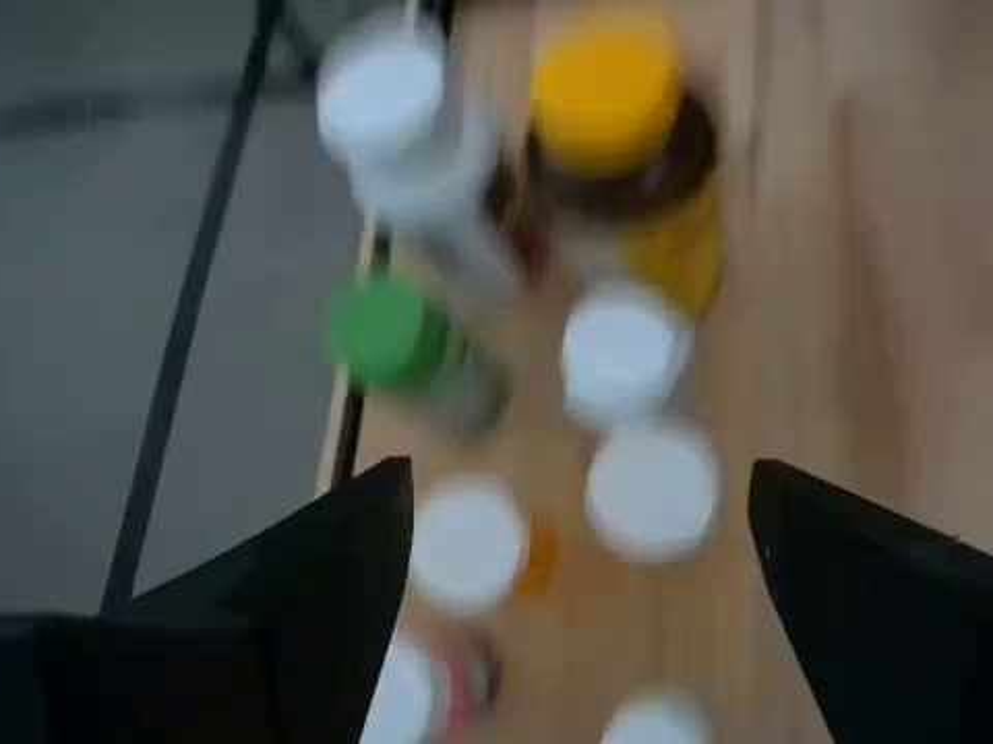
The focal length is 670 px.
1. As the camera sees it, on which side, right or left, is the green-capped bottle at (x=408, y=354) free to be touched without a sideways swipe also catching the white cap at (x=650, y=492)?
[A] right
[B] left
[B] left
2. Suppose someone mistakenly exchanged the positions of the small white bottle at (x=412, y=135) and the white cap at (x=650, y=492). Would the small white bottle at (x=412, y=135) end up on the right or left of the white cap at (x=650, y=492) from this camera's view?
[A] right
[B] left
[A] right
